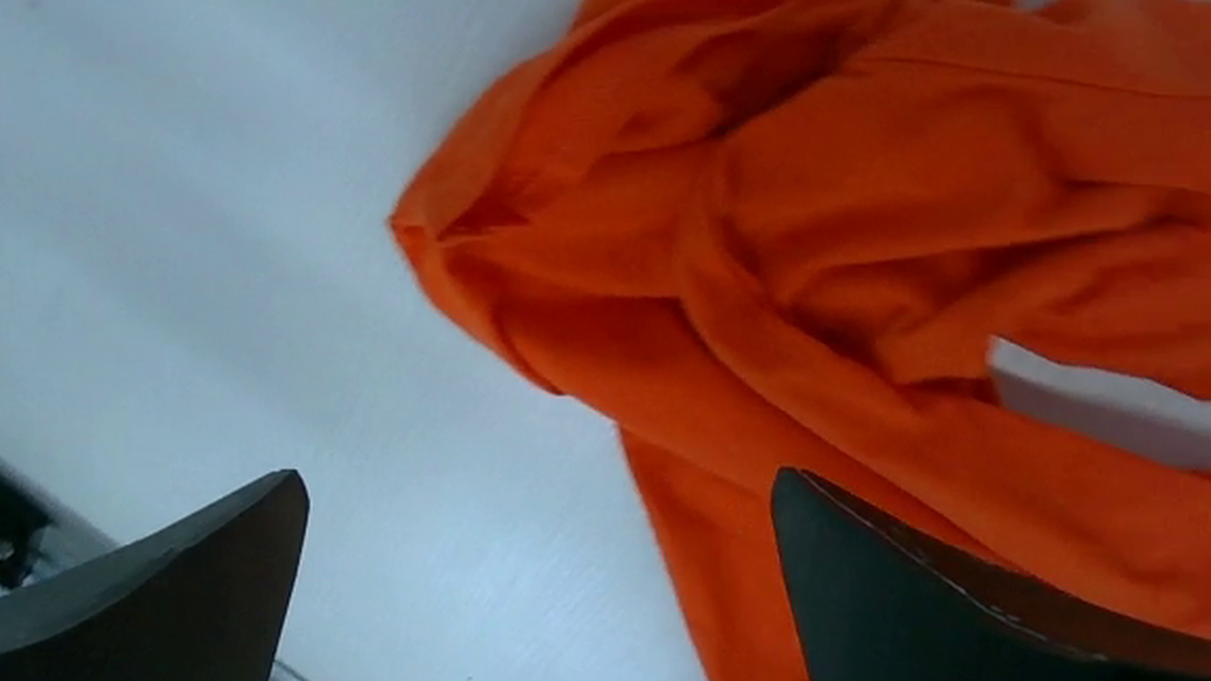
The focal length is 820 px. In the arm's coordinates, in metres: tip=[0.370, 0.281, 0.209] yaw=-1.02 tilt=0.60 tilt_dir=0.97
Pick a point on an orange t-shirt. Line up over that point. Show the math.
Orange t-shirt: at (799, 168)
Going straight down, the gripper lands at: (667, 287)
Offset right in the picture ≈ 0.044 m
Offset up in the picture ≈ 0.046 m
Picture right, in the arm's axes = (cos(yaw), sin(yaw)) = (cos(-1.02), sin(-1.02)) = (0.523, -0.852)
Picture up, in the arm's axes = (-sin(yaw), cos(yaw)) = (0.852, 0.523)
Move = offset right * picture right + offset up * picture up = 0.044 * (0.523, -0.852) + 0.046 * (0.852, 0.523) = (0.062, -0.013) m
Goal = tip + move = (0.370, 0.281) + (0.062, -0.013) = (0.432, 0.268) m
Distance to move = sqrt(0.062^2 + (-0.013)^2) = 0.063 m
Already lined up (within 0.02 m)? 0.063 >= 0.02, so no
